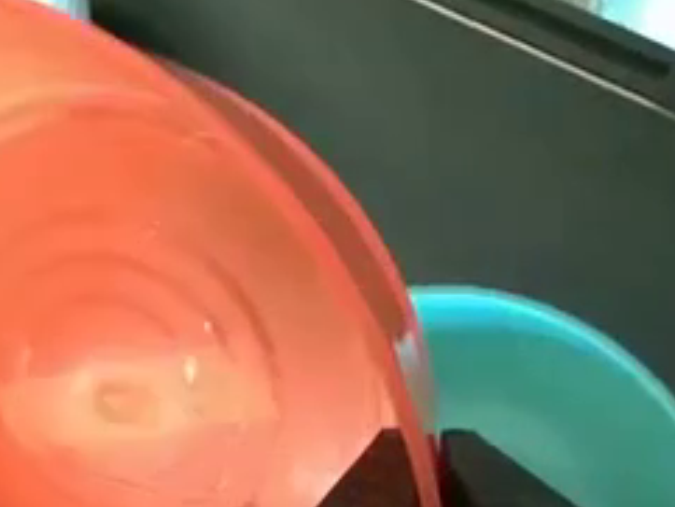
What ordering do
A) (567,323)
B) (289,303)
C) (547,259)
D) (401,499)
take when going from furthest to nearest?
(547,259) → (567,323) → (289,303) → (401,499)

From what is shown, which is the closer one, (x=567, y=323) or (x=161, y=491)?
(x=161, y=491)

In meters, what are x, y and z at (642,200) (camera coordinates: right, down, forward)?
(0.099, -0.017, 0.293)

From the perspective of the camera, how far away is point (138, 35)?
0.37 m

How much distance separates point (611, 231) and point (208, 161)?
0.20 metres

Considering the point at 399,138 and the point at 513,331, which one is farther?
the point at 399,138

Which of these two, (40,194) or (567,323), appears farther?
(567,323)

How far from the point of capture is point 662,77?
0.991ft

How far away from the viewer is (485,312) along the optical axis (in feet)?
0.75

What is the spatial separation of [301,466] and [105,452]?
0.103 feet

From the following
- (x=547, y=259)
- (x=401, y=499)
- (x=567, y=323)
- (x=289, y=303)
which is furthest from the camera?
(x=547, y=259)

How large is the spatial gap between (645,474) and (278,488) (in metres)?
0.14

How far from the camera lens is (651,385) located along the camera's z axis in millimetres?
215

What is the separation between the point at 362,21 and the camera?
0.34m

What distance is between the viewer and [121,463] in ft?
0.45

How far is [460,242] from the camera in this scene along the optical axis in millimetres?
307

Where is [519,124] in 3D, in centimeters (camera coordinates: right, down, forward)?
(6.2, -4.4, 31.2)

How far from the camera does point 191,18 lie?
0.36 m

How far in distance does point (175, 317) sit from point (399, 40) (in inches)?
8.85

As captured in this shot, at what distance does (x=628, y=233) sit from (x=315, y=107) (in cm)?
12.1

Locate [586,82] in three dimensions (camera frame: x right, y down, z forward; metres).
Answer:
(0.084, -0.057, 0.309)

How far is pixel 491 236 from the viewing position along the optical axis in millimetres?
305
